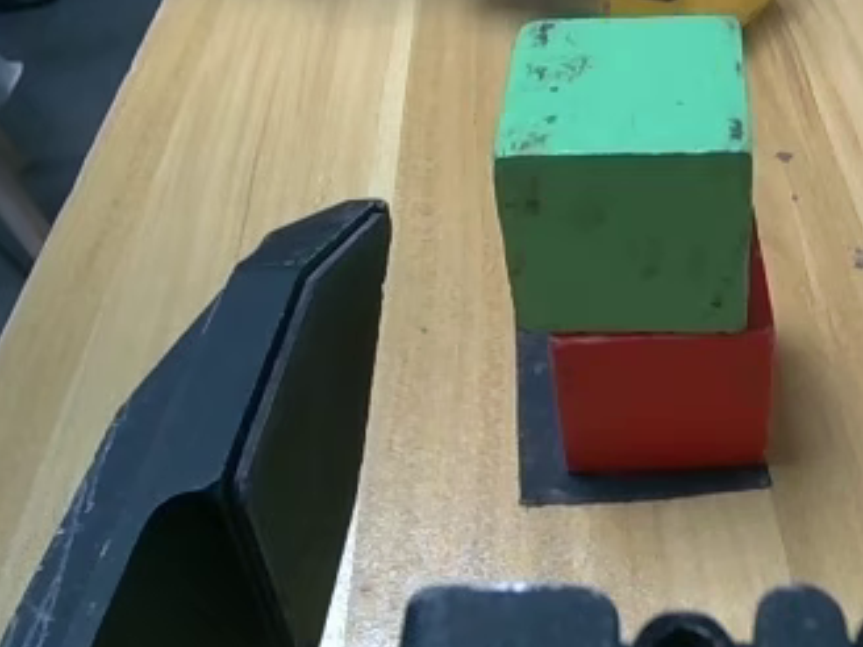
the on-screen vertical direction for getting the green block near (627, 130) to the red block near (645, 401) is down
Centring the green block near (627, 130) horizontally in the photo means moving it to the left.
